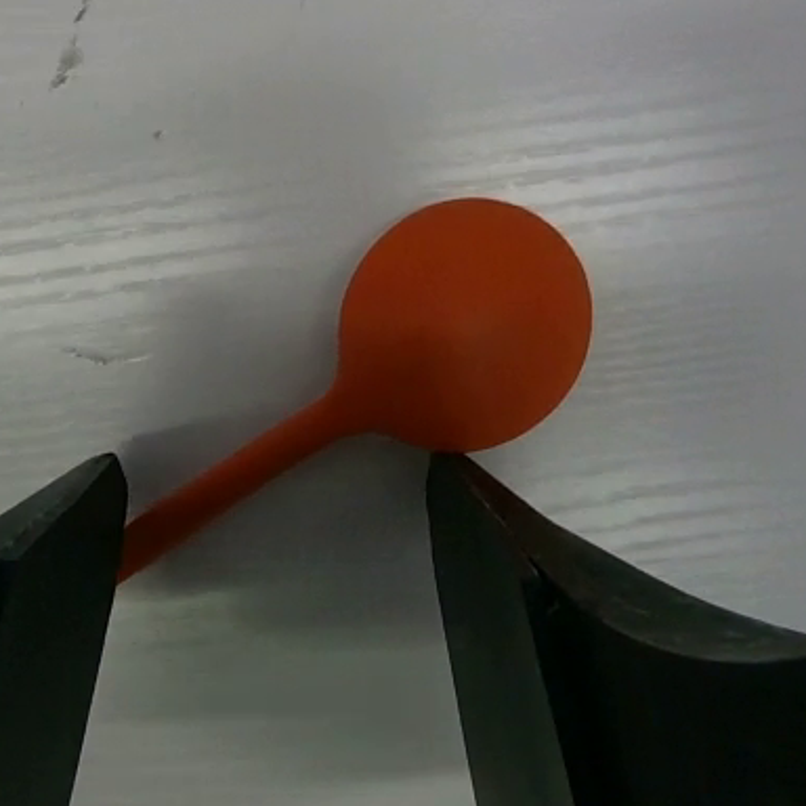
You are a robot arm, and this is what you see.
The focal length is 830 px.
Does the orange spoon at x=469, y=326 lie on the left-hand or right-hand side of the gripper? Reply in plain English. -> Relative to the gripper, the orange spoon at x=469, y=326 is on the right.
How much distance separates the camera from the orange spoon at x=469, y=326 (cm)? No need to be exact. Reply in plain English. -> The orange spoon at x=469, y=326 lies at roughly 14 centimeters from the camera.
